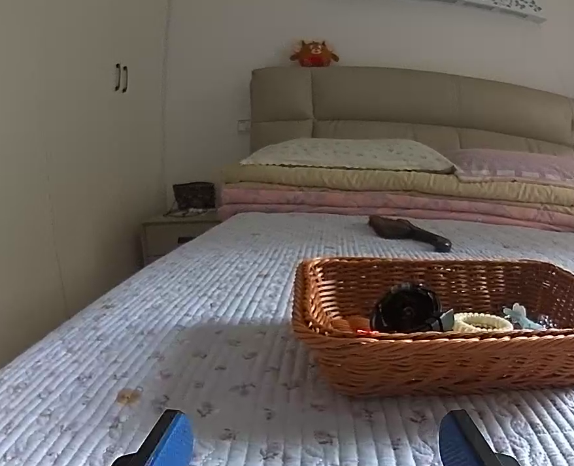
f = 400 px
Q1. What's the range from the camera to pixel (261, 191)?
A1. 1.28 meters

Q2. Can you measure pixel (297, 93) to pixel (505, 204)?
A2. 1.05 meters

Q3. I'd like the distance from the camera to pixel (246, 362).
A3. 0.32 meters

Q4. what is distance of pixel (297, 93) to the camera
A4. 1.80 meters

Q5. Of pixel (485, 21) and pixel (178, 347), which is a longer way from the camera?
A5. pixel (485, 21)

